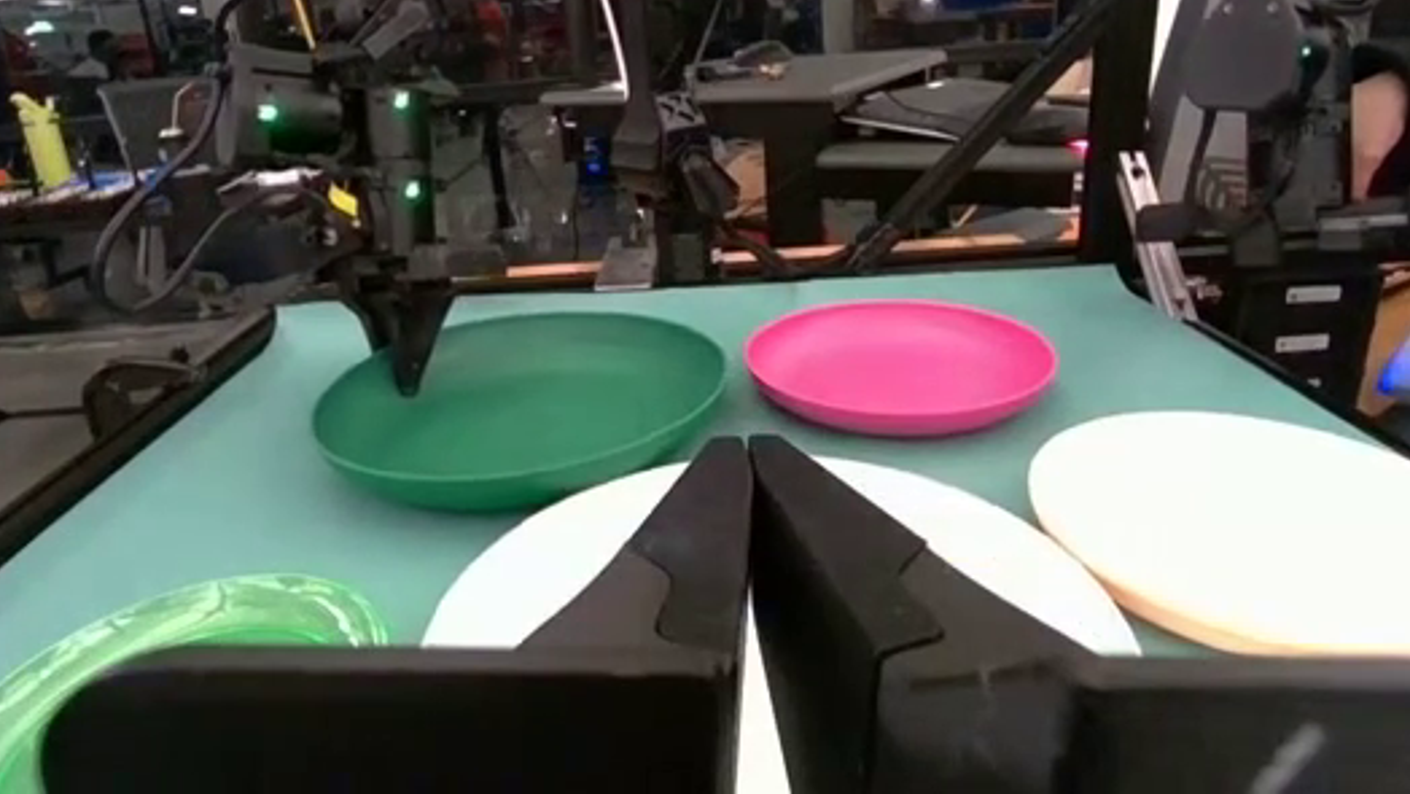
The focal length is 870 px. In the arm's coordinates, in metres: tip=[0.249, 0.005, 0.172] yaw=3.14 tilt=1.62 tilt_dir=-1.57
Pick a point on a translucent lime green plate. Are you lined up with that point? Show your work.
Translucent lime green plate: at (259, 609)
Where the gripper would land if lowered straight down: below the picture
Gap right in the picture ~ -0.202 m
Gap up in the picture ~ 0.236 m
Picture right, in the arm's axes = (cos(yaw), sin(yaw)) = (cos(3.14), sin(3.14)) = (-1.000, 0.002)
Picture up, in the arm's axes = (-sin(yaw), cos(yaw)) = (-0.002, -1.000)
Move = gap right * picture right + gap up * picture up = -0.202 * (-1.000, 0.002) + 0.236 * (-0.002, -1.000) = (0.202, -0.236) m
Target = tip + move = (0.249, 0.005) + (0.202, -0.236) = (0.451, -0.231) m
Length of the move = sqrt(0.202**2 + (-0.236)**2) = 0.311 m
Lined up (within 0.02 m)? 0.311 >= 0.02, so no
